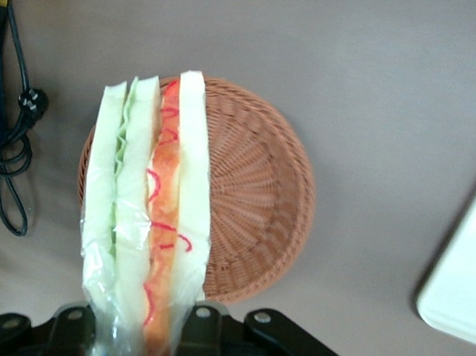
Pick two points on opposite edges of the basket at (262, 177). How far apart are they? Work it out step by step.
True span ≈ 23.6 cm
Opposite edges: (259, 291), (260, 98)
Span in pixels = √((260 - 259)² + (291 - 98)²) = 193 px
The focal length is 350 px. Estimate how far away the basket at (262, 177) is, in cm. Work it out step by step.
Distance from the camera = focal length × true span / span in pixels = 350 × 23.6 / 193 = 42.8 cm
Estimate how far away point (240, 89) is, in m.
0.39
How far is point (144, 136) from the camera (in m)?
0.13
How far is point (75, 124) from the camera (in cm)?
49.5
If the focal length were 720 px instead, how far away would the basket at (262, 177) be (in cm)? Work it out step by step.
Distance from the camera = focal length × true span / span in pixels = 720 × 23.6 / 193 = 88.0 cm
